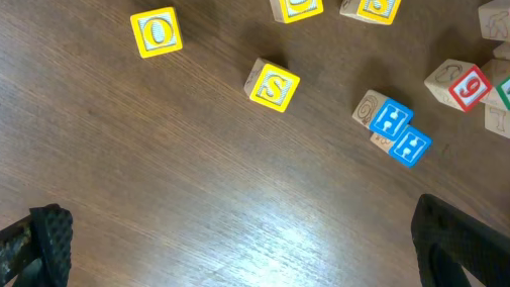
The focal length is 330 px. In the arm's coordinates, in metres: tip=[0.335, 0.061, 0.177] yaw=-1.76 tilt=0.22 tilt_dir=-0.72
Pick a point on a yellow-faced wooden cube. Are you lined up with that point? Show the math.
Yellow-faced wooden cube: at (273, 83)
Going straight down, the gripper lands at: (205, 86)
Gap right in the image ≈ 0.049 m
Gap up in the image ≈ 0.008 m
Image right, in the arm's axes = (cos(yaw), sin(yaw)) = (cos(-1.76), sin(-1.76)) = (-0.188, -0.982)
Image up, in the arm's axes = (-sin(yaw), cos(yaw)) = (0.982, -0.188)
Move = gap right * image right + gap up * image up = 0.049 * (-0.188, -0.982) + 0.008 * (0.982, -0.188) = (-0.001, -0.050) m
New position = tip + move = (0.335, 0.061) + (-0.001, -0.050) = (0.334, 0.011) m
Distance to move = sqrt((-0.001)^2 + (-0.050)^2) = 0.050 m
Lined up (within 0.02 m)? 0.050 >= 0.02, so no
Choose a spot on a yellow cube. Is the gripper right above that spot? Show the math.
Yellow cube: at (156, 28)
Going straight down, the gripper lands at: (205, 86)
Gap right in the image ≈ -0.036 m
Gap up in the image ≈ 0.048 m
Image right, in the arm's axes = (cos(yaw), sin(yaw)) = (cos(-1.76), sin(-1.76)) = (-0.188, -0.982)
Image up, in the arm's axes = (-sin(yaw), cos(yaw)) = (0.982, -0.188)
Move = gap right * image right + gap up * image up = -0.036 * (-0.188, -0.982) + 0.048 * (0.982, -0.188) = (0.054, 0.026) m
New position = tip + move = (0.335, 0.061) + (0.054, 0.026) = (0.389, 0.087) m
Distance to move = sqrt(0.054^2 + 0.026^2) = 0.060 m
Lined up (within 0.02 m)? 0.060 >= 0.02, so no
